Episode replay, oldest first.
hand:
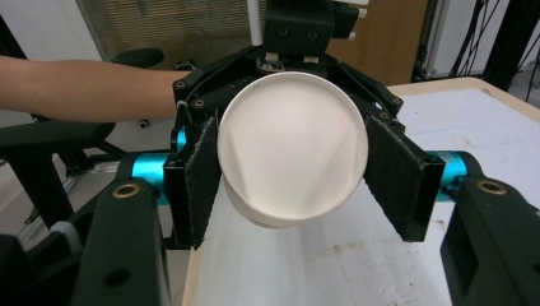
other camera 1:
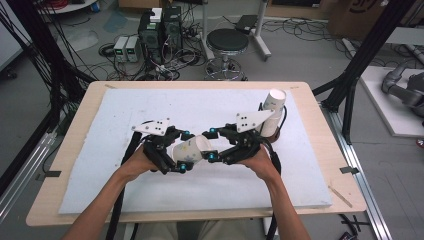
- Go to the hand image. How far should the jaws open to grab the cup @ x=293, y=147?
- About 5.4 cm
